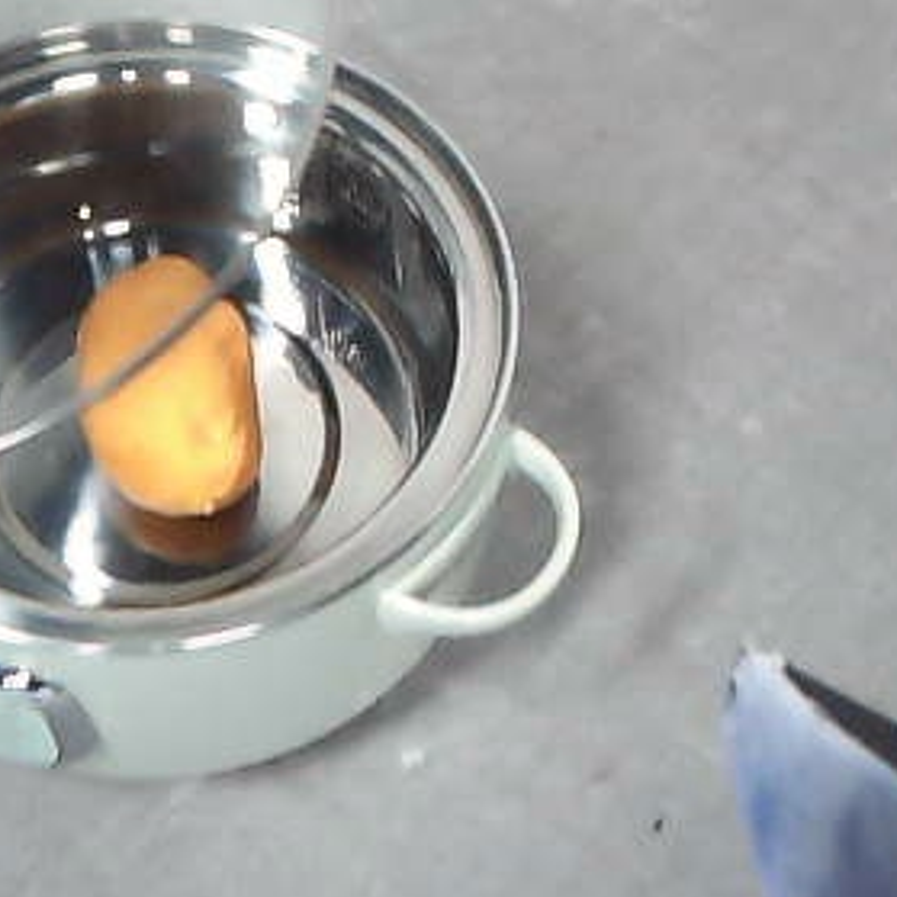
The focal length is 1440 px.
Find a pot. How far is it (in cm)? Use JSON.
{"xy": [467, 213], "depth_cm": 46.9}
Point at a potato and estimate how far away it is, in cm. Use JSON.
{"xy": [165, 384], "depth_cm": 47.1}
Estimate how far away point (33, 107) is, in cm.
51.6
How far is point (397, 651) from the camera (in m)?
0.473
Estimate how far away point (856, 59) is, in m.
0.673
